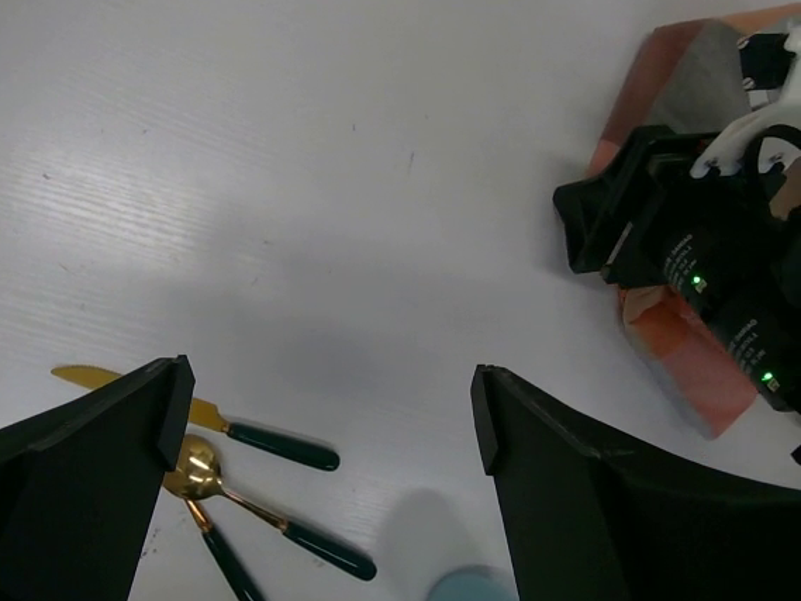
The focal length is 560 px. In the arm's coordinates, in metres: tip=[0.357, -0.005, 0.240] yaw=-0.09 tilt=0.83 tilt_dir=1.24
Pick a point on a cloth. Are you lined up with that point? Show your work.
Cloth: pixel (683, 82)
Spot straight below the gripper: (257, 309)
Error right in the picture ≈ 0.300 m
Error up in the picture ≈ 0.164 m
Picture right, in the arm's axes = (cos(yaw), sin(yaw)) = (cos(-0.09), sin(-0.09)) = (0.996, -0.090)
Picture up, in the arm's axes = (-sin(yaw), cos(yaw)) = (0.090, 0.996)
Move = error right * picture right + error up * picture up = 0.300 * (0.996, -0.090) + 0.164 * (0.090, 0.996) = (0.314, 0.136) m
Goal = tip + move = (0.357, -0.005) + (0.314, 0.136) = (0.671, 0.131) m
Length of the move = sqrt(0.314^2 + 0.136^2) = 0.342 m
Lined up (within 0.02 m)? 0.342 >= 0.02, so no
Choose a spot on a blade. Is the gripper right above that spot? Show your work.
Blade: pixel (89, 377)
Spot straight below the gripper: (257, 309)
Error right in the picture ≈ -0.106 m
Error up in the picture ≈ -0.043 m
Picture right, in the arm's axes = (cos(yaw), sin(yaw)) = (cos(-0.09), sin(-0.09)) = (0.996, -0.090)
Picture up, in the arm's axes = (-sin(yaw), cos(yaw)) = (0.090, 0.996)
Move = error right * picture right + error up * picture up = -0.106 * (0.996, -0.090) + (-0.043) * (0.090, 0.996) = (-0.109, -0.033) m
Goal = tip + move = (0.357, -0.005) + (-0.109, -0.033) = (0.248, -0.038) m
Length of the move = sqrt((-0.109)^2 + (-0.033)^2) = 0.114 m
Lined up (within 0.02 m)? 0.114 >= 0.02, so no
